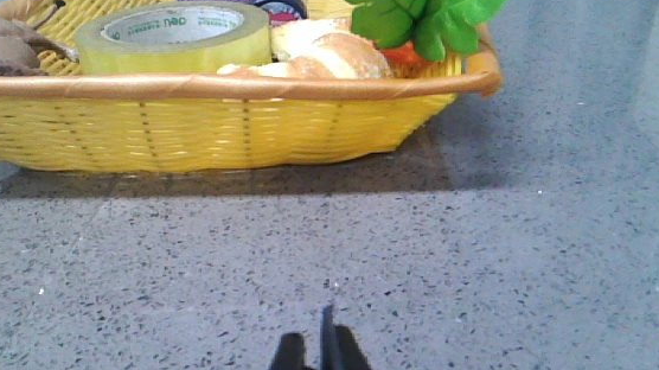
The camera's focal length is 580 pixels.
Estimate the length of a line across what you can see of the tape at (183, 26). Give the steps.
Physical size ≈ 10.7 cm
Edge pixels: (75, 39), (269, 35)
Apparent size = √((269 − 75)² + (39 − 35)²) = 194 px
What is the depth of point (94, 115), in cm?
26.3
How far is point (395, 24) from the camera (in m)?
0.28
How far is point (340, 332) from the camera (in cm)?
11.2
